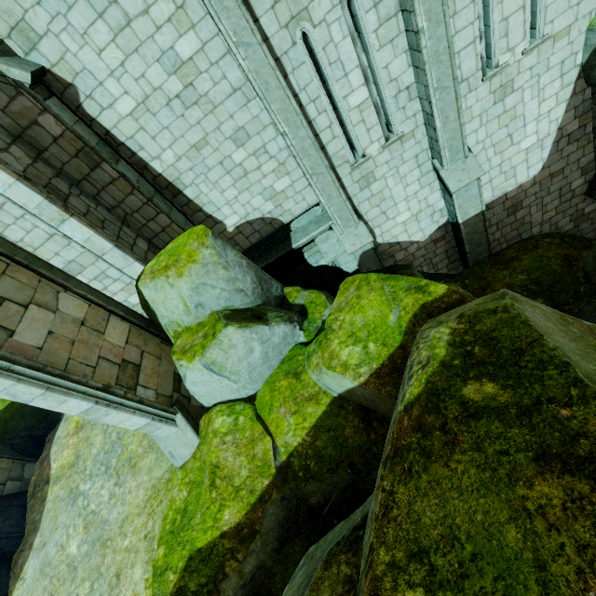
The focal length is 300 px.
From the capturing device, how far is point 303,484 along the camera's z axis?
15.7 feet

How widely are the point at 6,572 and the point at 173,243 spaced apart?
8954mm

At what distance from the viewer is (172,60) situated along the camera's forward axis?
20.6 feet

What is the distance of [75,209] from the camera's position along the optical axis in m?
6.45

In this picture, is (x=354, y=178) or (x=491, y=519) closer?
(x=491, y=519)

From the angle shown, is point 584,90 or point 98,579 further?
point 584,90

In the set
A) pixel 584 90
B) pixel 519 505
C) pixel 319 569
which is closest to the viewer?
pixel 519 505

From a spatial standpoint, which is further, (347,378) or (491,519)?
(347,378)

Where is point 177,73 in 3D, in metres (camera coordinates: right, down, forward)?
(-2.61, -4.87, 6.45)

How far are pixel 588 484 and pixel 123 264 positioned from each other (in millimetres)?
8673

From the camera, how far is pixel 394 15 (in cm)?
576

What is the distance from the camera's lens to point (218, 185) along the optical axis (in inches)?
328

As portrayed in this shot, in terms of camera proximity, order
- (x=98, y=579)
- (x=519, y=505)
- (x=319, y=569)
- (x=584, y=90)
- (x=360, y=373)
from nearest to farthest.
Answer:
1. (x=519, y=505)
2. (x=319, y=569)
3. (x=360, y=373)
4. (x=98, y=579)
5. (x=584, y=90)

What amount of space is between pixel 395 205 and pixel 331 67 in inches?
155

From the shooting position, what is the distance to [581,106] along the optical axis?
775 cm

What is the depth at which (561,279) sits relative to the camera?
750 centimetres

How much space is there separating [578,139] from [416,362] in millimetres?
9618

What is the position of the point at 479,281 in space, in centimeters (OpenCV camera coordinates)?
(521, -47, 857)

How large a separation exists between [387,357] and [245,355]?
2652 millimetres

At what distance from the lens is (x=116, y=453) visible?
7527 mm

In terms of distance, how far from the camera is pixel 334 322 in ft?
18.3

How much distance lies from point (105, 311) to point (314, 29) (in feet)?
21.9

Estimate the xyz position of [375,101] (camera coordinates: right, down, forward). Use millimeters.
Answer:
(1759, -4456, 6742)
